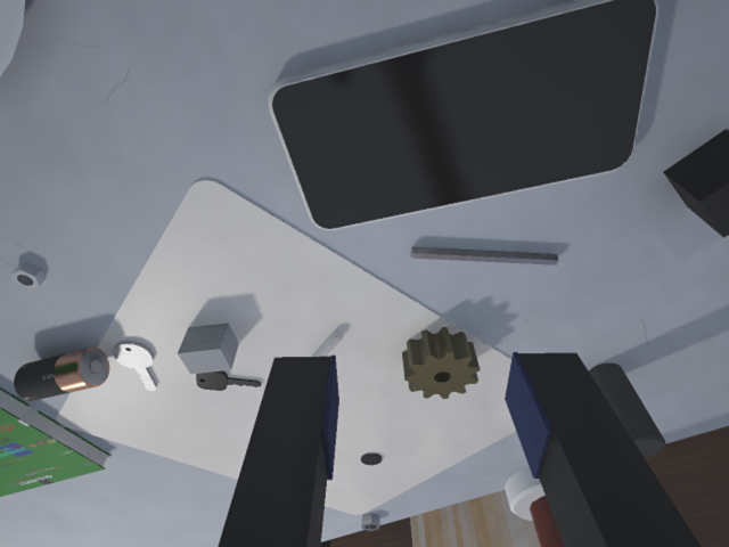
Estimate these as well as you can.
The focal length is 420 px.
- What's the offset between my fingertips and the key at pixel (222, 381), per axis of my own frame?
- 0.118 meters to the left, 0.152 meters down and 0.156 meters forward
- What's the offset between my fingertips and the cylinder at pixel (628, 407), per axis of my own frame?
- 0.158 meters to the right, 0.146 meters down and 0.129 meters forward
- What's the offset between my fingertips and the cube at pixel (705, 181), per axis of my own frame?
- 0.140 meters to the right, 0.009 meters up and 0.118 meters forward
